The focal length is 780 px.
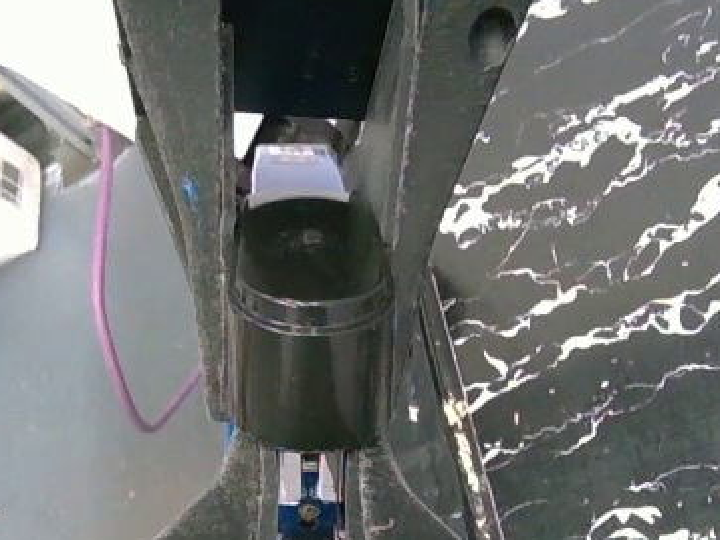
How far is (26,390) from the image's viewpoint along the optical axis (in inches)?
27.35

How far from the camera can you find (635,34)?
0.565 meters

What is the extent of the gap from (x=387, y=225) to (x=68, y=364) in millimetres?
606

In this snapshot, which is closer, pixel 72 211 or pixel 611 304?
pixel 611 304

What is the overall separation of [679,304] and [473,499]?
0.164m

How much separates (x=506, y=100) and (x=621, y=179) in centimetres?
12.0

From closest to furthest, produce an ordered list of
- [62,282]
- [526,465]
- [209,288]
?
[209,288], [526,465], [62,282]

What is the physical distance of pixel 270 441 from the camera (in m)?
0.127

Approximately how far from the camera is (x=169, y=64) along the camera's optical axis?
13.3 centimetres

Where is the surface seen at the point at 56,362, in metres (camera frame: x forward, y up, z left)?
(0.693, -0.084, 0.277)

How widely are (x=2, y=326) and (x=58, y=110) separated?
22.1 centimetres

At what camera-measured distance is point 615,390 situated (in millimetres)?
445

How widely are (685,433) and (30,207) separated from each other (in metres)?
0.672

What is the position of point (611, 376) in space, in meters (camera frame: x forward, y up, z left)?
(0.450, -0.062, -0.145)

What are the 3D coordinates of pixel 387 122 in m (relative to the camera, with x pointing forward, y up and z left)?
(0.152, 0.028, -0.005)

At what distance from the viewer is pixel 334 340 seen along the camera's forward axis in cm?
12.4

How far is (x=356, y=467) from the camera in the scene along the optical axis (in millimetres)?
118

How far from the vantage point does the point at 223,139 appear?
14.0cm

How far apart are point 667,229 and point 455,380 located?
0.516ft

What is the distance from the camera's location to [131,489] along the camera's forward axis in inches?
22.69

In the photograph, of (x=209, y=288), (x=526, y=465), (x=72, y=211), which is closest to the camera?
(x=209, y=288)

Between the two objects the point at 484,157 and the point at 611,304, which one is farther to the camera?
the point at 484,157
